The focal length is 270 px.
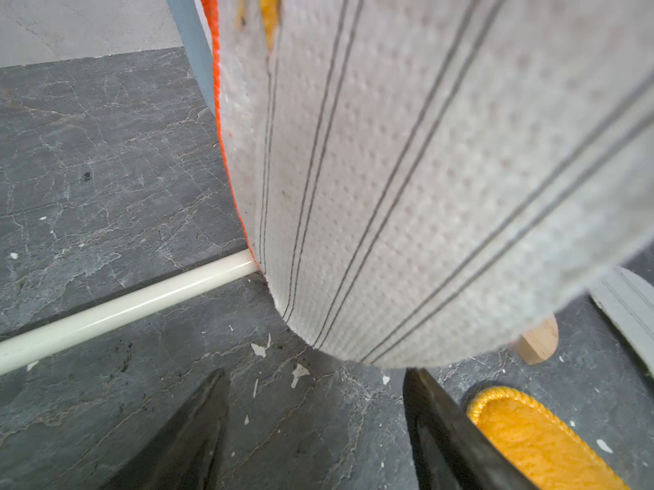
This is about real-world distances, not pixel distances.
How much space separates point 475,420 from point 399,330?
105mm

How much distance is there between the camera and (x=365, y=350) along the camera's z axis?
0.089 meters

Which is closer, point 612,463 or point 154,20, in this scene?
point 612,463

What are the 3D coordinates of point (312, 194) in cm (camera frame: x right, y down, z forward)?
(-0.4, -1.2, 6.5)

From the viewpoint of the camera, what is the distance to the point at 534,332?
0.157m

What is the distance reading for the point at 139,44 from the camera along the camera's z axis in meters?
0.294

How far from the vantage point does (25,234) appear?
166 millimetres

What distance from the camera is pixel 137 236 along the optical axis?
0.570ft

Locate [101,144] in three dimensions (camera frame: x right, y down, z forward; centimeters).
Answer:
(-18.2, -7.6, 21.1)

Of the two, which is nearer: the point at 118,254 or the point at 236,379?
the point at 236,379

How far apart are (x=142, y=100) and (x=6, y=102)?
0.110 meters

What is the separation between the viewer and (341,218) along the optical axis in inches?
2.44

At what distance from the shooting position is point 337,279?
75 millimetres

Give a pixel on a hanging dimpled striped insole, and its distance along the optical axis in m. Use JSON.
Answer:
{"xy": [435, 170], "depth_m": 0.043}

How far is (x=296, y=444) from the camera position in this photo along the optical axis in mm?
128

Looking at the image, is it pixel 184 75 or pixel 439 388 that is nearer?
pixel 439 388

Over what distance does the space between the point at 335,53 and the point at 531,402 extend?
0.581 feet

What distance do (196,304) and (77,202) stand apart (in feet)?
0.384
